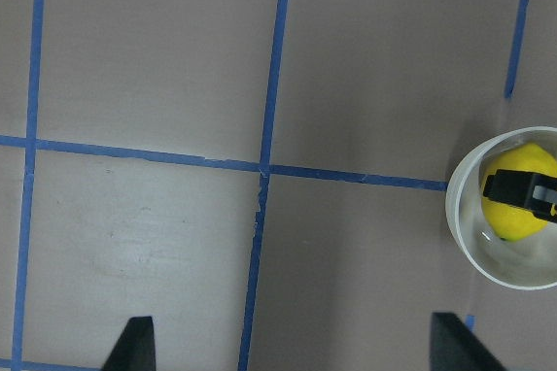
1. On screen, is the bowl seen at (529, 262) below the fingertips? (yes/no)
No
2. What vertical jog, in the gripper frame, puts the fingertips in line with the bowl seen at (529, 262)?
0.076 m down
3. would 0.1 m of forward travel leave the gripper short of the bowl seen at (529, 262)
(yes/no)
Yes
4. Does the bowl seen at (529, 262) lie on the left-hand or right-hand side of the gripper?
right
